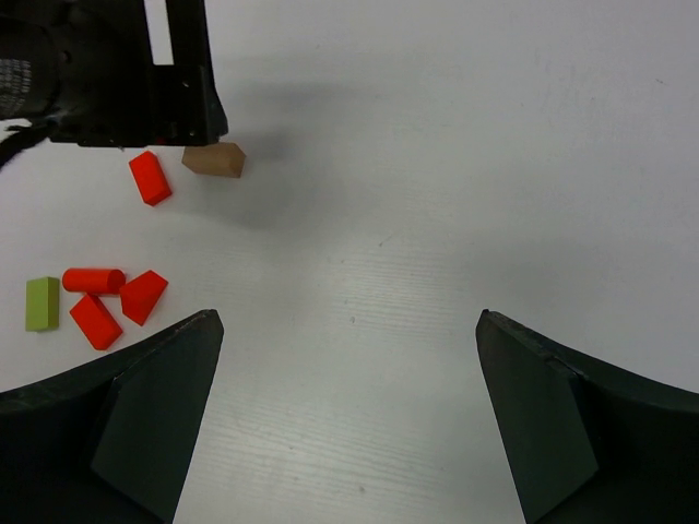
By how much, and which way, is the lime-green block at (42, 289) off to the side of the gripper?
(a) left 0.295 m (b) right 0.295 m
a
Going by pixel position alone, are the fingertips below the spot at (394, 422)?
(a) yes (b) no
b
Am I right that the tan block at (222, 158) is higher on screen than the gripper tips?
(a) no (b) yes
b
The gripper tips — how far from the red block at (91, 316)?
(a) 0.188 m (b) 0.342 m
b
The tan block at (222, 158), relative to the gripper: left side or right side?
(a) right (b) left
b
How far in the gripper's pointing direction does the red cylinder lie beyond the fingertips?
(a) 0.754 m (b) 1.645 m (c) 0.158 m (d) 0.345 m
c
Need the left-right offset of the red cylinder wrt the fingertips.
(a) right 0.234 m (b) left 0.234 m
b
